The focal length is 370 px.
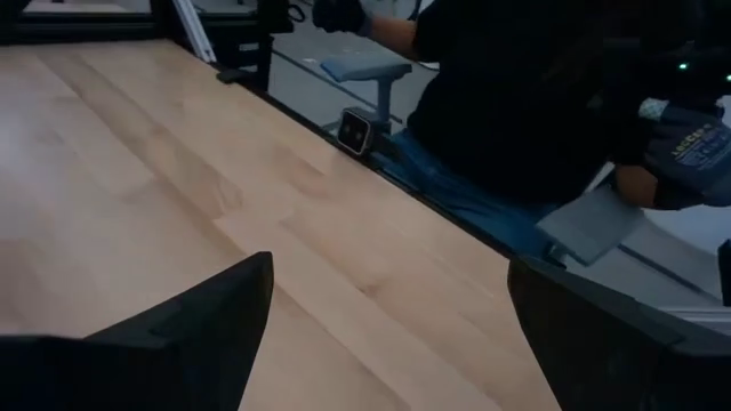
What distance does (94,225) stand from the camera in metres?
0.293

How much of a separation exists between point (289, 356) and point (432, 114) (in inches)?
25.38

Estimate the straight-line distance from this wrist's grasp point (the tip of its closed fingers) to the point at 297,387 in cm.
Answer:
16.4

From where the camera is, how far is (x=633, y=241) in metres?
2.049

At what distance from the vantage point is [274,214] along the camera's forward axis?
13.93 inches

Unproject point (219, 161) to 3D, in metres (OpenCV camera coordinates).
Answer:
(-0.159, -0.051, 0.397)

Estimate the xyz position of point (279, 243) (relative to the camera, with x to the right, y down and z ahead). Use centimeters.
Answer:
(-7.8, 3.0, 32.5)

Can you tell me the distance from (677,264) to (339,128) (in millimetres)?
2297

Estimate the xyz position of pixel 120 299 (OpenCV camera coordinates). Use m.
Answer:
(-0.169, 0.062, 0.251)

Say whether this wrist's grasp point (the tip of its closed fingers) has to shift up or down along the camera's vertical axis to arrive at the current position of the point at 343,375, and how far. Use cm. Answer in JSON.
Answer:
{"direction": "down", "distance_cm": 9.2}

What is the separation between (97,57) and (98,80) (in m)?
0.078

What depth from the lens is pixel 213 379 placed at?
6.7 cm

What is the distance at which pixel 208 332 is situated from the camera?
0.209 ft

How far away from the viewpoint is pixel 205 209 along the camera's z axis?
1.102 ft

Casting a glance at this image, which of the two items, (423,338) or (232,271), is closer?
(232,271)

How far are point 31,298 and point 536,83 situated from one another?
0.697 m

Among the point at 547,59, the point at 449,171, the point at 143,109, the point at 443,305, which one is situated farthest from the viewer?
the point at 449,171

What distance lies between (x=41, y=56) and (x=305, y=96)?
220.5 cm

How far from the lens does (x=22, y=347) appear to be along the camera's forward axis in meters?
0.033

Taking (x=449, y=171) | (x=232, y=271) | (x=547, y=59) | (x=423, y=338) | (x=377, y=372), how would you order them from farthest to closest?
1. (x=449, y=171)
2. (x=547, y=59)
3. (x=423, y=338)
4. (x=377, y=372)
5. (x=232, y=271)

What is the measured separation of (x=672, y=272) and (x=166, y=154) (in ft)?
7.749

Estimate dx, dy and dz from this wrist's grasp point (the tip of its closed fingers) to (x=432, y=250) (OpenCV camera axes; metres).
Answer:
(0.053, 0.022, 0.257)

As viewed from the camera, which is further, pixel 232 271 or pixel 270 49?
pixel 270 49

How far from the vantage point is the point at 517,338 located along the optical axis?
1.003 ft

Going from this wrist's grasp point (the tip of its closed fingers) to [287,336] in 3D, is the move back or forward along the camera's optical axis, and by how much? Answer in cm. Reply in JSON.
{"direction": "forward", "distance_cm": 15.0}

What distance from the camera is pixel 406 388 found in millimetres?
250

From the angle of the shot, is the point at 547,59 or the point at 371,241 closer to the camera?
the point at 371,241
